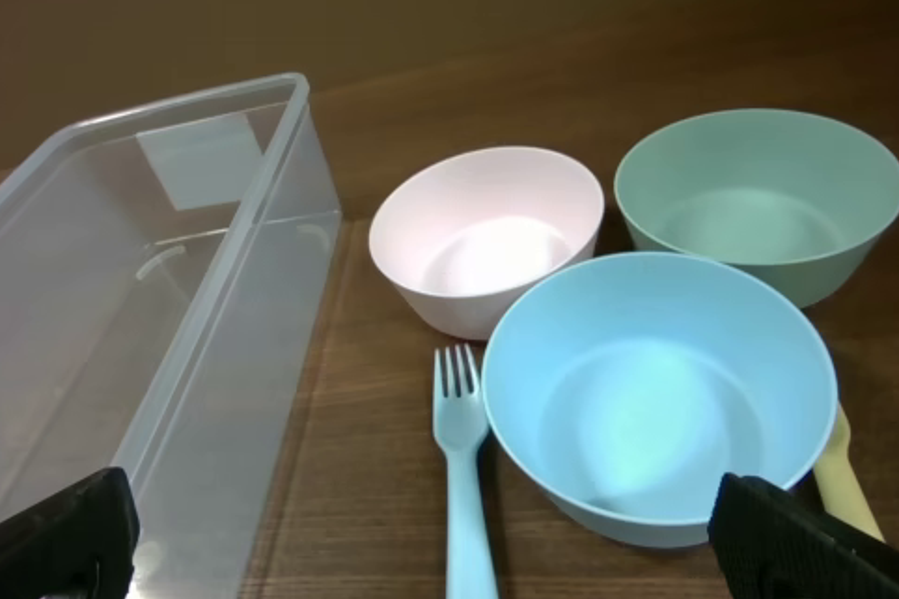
would 0.07 m of forward travel leave the gripper short of the yellowish utensil handle near (843, 476)
(Y/N)

Y

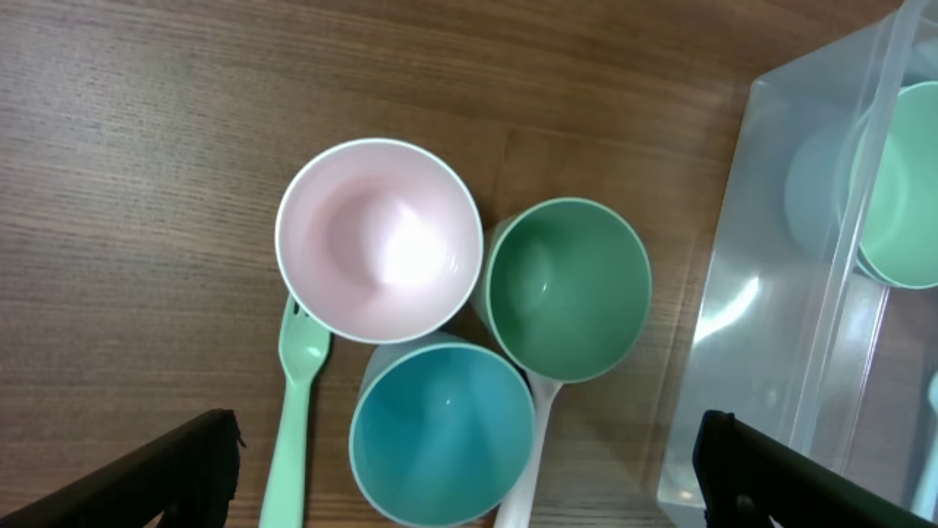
would 0.099 m of forward travel leave the gripper short of the cups near (566, 286)
(Y/N)

Y

